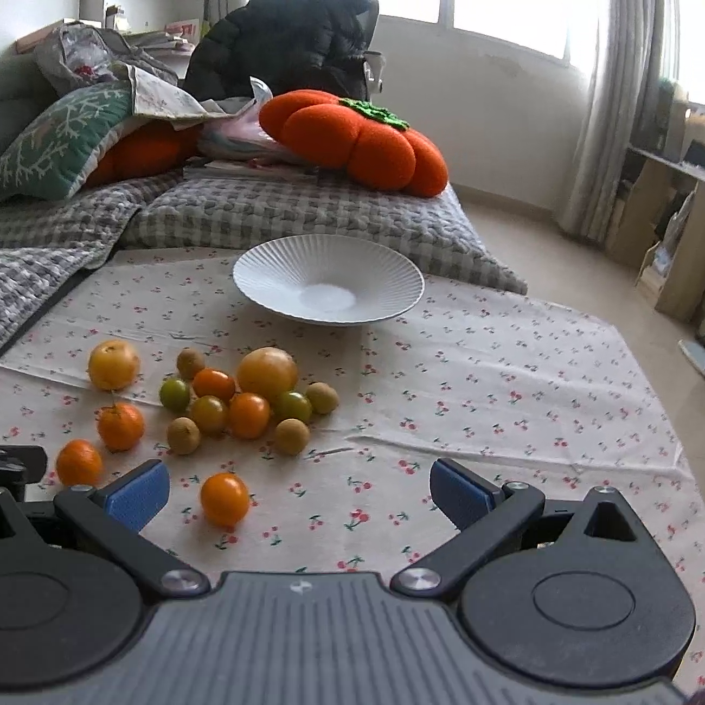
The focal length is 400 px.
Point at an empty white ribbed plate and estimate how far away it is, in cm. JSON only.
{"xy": [329, 279], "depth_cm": 49.7}
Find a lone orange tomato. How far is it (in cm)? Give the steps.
Location: (224, 499)
Endpoints: (203, 483), (244, 517)
Apparent span = √((244 - 203)² + (517 - 483)²) = 53 px
True span ≈ 3.4 cm
Depth = focal length × true span / apparent span = 400 × 3.4 / 53 = 25.7 cm
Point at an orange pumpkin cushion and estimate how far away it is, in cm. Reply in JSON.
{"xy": [352, 141], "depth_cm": 57.1}
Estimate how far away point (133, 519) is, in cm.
9.7
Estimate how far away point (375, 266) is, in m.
0.490
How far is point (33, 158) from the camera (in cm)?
53.7
